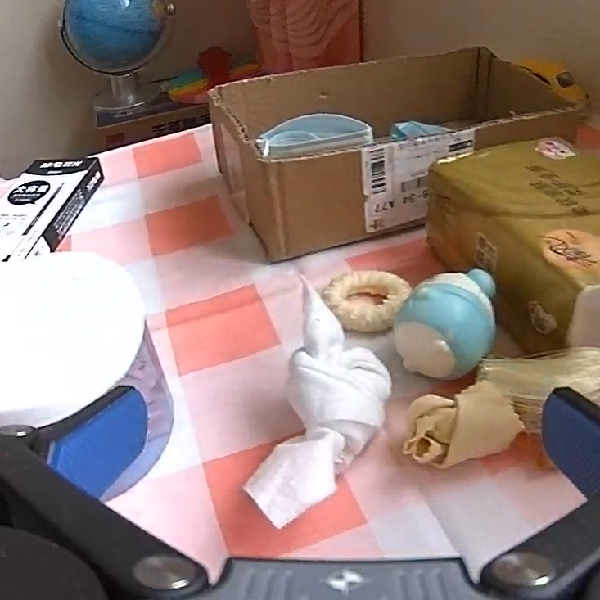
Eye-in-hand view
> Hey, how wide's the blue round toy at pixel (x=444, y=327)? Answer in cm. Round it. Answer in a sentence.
The span of the blue round toy at pixel (x=444, y=327) from edge to edge is 5 cm.
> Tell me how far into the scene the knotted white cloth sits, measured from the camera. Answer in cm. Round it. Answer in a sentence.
The camera depth at the knotted white cloth is 24 cm.
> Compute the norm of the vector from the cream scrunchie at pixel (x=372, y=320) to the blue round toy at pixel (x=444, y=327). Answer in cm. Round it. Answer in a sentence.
The cream scrunchie at pixel (x=372, y=320) and the blue round toy at pixel (x=444, y=327) are 6 cm apart.
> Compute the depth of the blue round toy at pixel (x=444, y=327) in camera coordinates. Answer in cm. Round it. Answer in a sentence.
The estimated depth of the blue round toy at pixel (x=444, y=327) from the camera is 26 cm.
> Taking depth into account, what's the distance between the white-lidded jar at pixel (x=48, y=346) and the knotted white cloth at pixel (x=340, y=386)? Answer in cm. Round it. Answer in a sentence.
The distance of the white-lidded jar at pixel (x=48, y=346) from the knotted white cloth at pixel (x=340, y=386) is about 12 cm.
